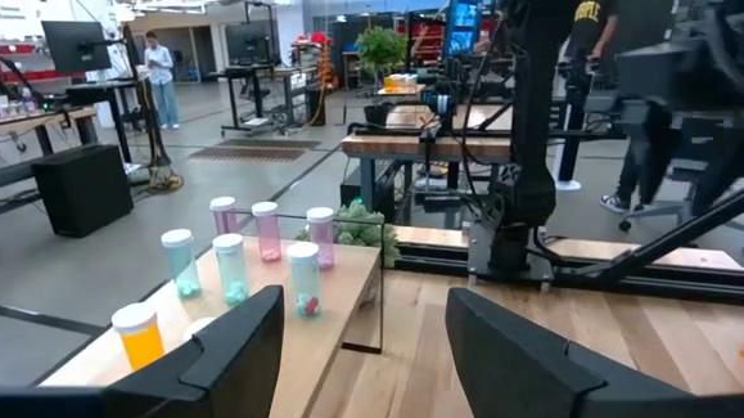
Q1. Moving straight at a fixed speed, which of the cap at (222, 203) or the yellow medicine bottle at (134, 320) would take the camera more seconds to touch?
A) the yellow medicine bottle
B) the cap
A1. B

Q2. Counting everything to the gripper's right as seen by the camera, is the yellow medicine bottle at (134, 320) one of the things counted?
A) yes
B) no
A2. B

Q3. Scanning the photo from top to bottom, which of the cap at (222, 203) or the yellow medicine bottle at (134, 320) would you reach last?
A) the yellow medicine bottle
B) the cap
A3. A

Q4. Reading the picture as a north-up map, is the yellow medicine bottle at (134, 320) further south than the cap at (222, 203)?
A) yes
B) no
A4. A

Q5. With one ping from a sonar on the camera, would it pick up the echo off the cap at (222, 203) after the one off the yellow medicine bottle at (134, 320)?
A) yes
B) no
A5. A

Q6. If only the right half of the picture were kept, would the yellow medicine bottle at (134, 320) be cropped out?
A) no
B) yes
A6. B

